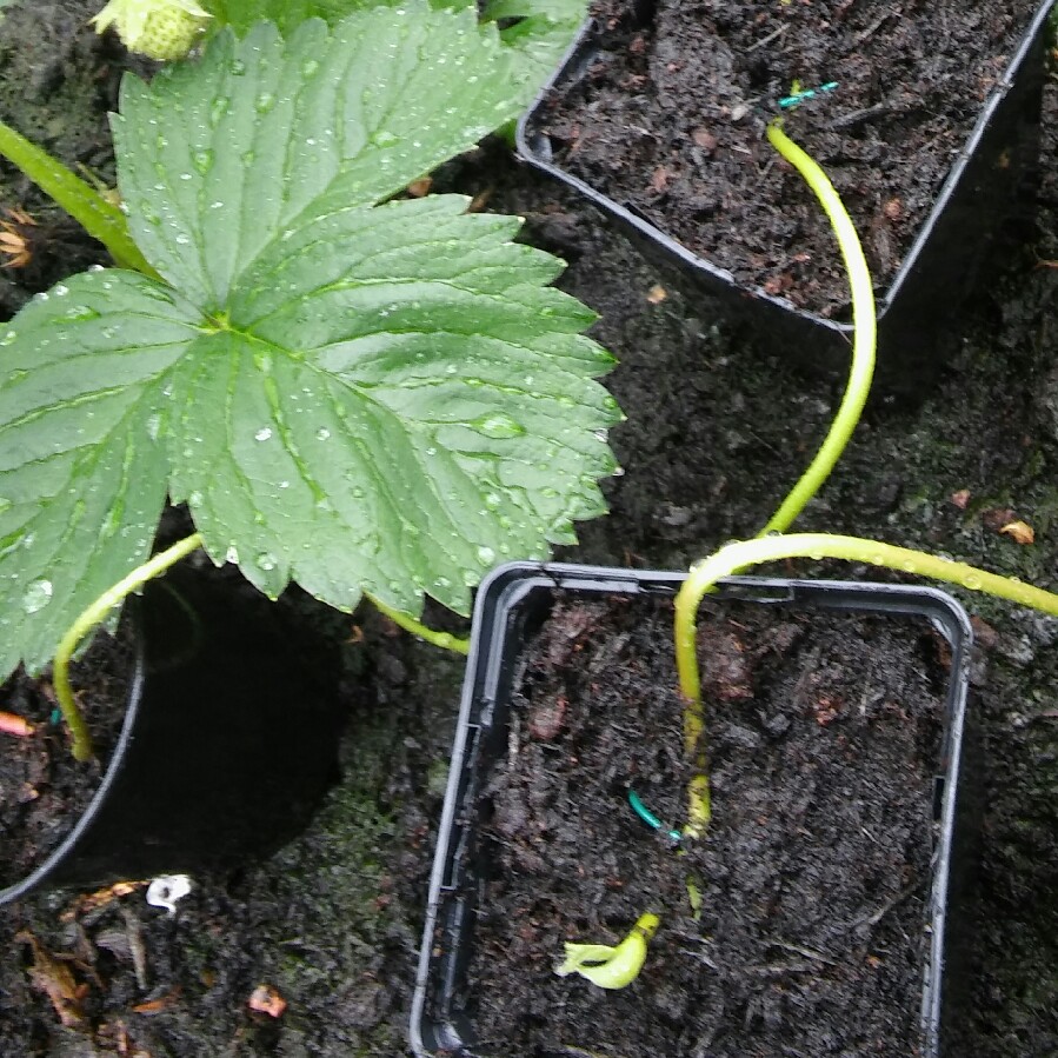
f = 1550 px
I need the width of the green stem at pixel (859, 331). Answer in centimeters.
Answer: I'd put it at 0.3 centimeters.
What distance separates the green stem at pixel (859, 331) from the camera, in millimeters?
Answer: Roughly 264 millimeters from the viewpoint.
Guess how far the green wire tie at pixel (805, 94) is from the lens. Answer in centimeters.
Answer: Maybe 29.4 centimeters.
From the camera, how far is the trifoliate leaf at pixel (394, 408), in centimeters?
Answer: Depth: 26.0 centimeters.
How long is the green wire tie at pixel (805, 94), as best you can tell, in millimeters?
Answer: Roughly 12 millimeters at its longest.
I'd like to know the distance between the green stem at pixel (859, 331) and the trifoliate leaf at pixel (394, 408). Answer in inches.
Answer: Estimated: 3.1 inches.
